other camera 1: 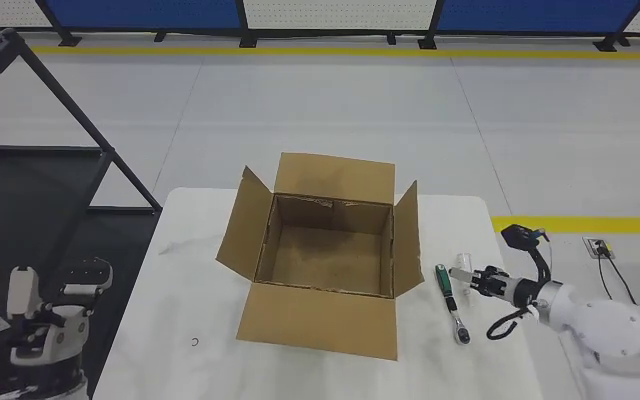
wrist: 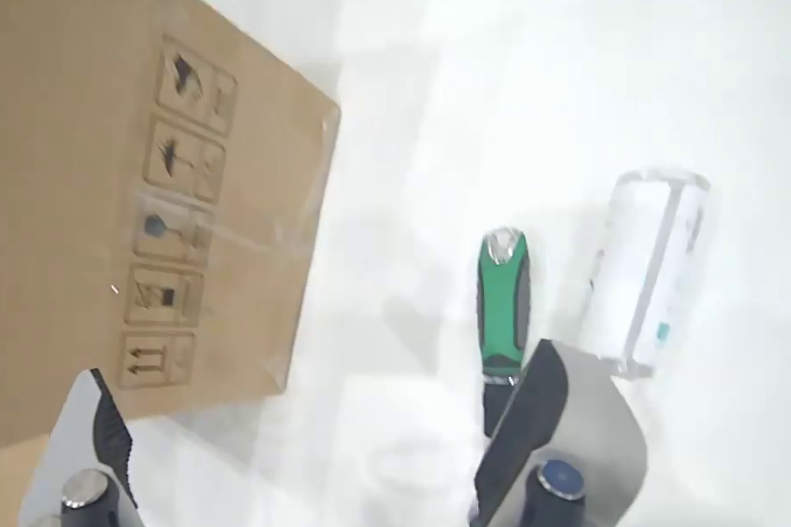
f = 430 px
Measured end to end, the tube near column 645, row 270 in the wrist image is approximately 101 mm.
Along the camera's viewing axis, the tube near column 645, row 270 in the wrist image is 199 mm out.
